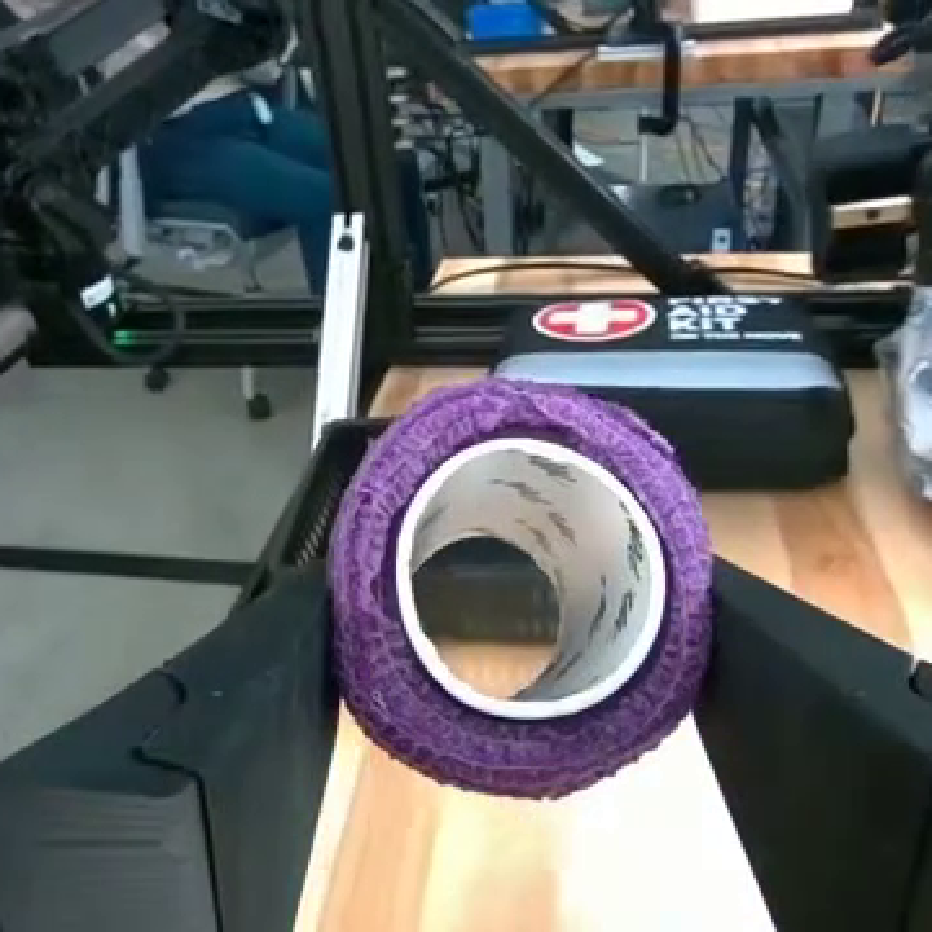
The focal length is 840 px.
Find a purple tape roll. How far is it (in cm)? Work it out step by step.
Pixel: (495, 754)
Edges: (521, 384), (521, 796)
Span in the image = 796 - 384 = 412 px
True span ≈ 4.5 cm
Distance = focal length × true span / span in the image = 840 × 4.5 / 412 = 9.2 cm
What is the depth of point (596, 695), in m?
0.088
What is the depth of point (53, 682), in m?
1.465
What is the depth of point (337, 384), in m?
0.493
